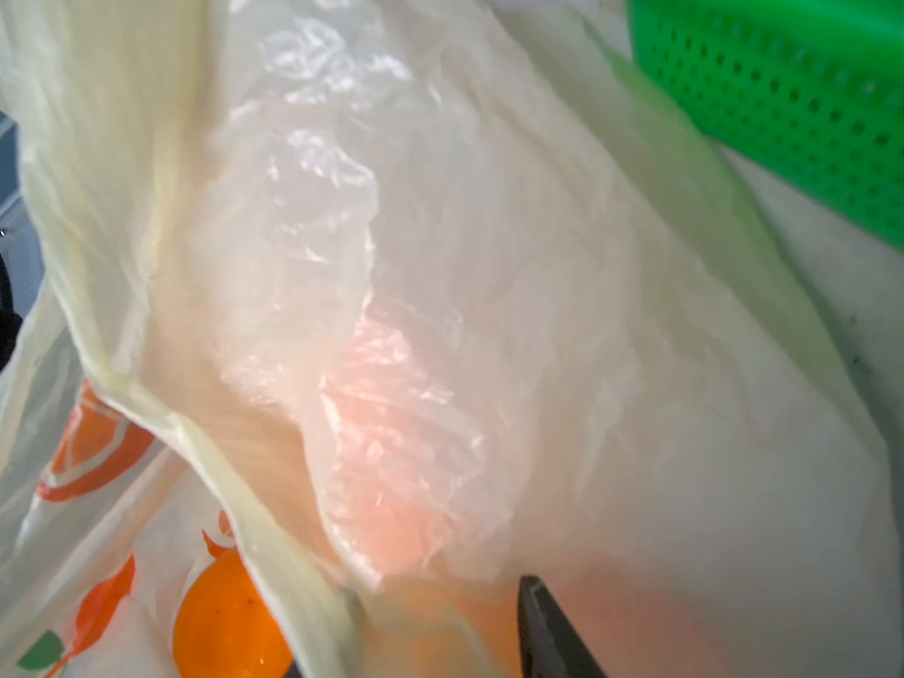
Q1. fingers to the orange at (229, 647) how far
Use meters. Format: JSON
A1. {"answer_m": 0.092}

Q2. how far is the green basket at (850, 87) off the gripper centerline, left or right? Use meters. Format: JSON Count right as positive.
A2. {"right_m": 0.128}

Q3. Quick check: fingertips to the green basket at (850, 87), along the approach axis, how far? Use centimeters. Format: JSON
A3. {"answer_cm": 8.3}

